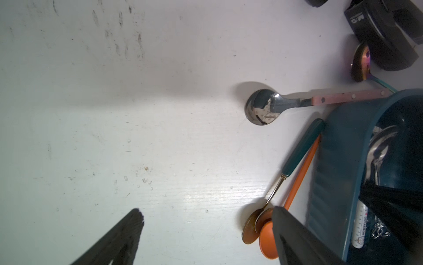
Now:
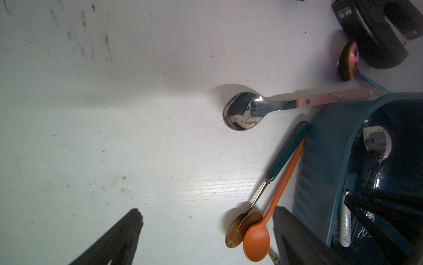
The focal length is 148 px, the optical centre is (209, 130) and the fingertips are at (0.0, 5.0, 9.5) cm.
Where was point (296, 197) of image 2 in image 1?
[311, 194]
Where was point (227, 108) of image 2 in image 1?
[251, 101]
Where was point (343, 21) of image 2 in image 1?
[355, 26]
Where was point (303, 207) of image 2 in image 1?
[320, 203]
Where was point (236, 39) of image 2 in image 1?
[256, 41]
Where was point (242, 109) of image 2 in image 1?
[262, 104]
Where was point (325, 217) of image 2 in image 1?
[344, 213]
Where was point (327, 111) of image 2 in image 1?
[341, 109]
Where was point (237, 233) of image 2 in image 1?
[253, 230]
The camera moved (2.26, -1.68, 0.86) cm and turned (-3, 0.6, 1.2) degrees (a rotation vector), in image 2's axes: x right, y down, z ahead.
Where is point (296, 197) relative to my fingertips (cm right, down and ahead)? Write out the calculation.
Match in image 1: (311, 194)
Lens distortion: small
Corrected for the turn = (311, 194) rotated by (3, -0.6, -1.2) degrees = (308, 183)
Disparity in y = 183 - 197 = -14 px
Pixels from centre = 183 - 130 = 53 px
Depth = (focal length * move down - pixels from centre * move ahead) / disparity = (148 * (-1.68) - 53 * 0.86) / (-14) = (-248.64 - 45.58) / (-14) = -294.22 / (-14) = 21.0 cm
Right of the camera ≈ 12.2 cm
Down from the camera ≈ 8.9 cm
Offset = (right, down, depth) - fingertips = (12.2, 8.9, 21.0) - (0.0, 5.0, 9.5) = (12.2, 3.9, 11.5) cm
Would the fingertips close on that exact spot? no
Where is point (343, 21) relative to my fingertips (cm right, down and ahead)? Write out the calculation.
Match in image 1: (355, 26)
Lens distortion: small
Corrected for the turn = (355, 26) rotated by (3, -0.6, -1.2) degrees = (355, 12)
Disparity in x = 355 - 343 = 12 px
Pixels from centre = 355 - 209 = 146 px
Depth = (focal length * move right - pixels from centre * move ahead) / disparity = (148 * 2.26 - 146 * 0.86) / 12 = (334.48 - 125.56) / 12 = 208.92 / 12 = 17.4 cm
Right of the camera ≈ 15.7 cm
Down from the camera ≈ -12.1 cm
Offset = (right, down, depth) - fingertips = (15.7, -12.1, 17.4) - (0.0, 5.0, 9.5) = (15.7, -17.1, 7.9) cm
Would the fingertips close on that exact spot? no
